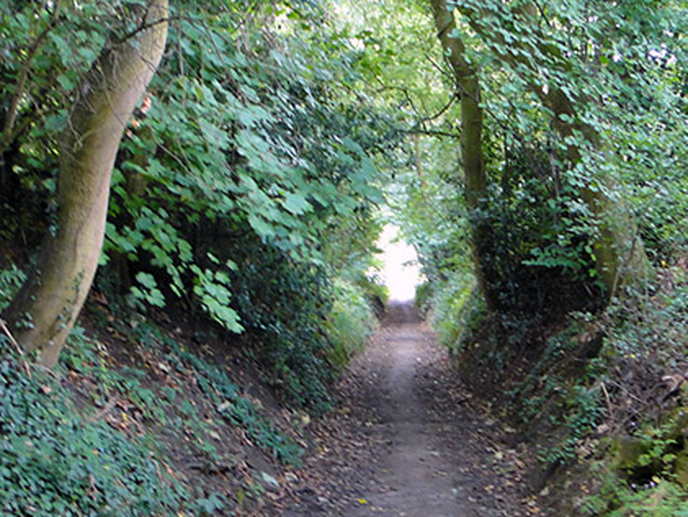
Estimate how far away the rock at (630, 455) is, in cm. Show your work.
Edges: (625, 435), (625, 471)
Actual size ≈ 31.6 cm
Size in pixels = 471 − 435 = 36 px
Focal length ≈ 800 px
Distance = focal length × actual size ÷ size in pixels = 800 × 31.6 ÷ 36 = 702.2 cm
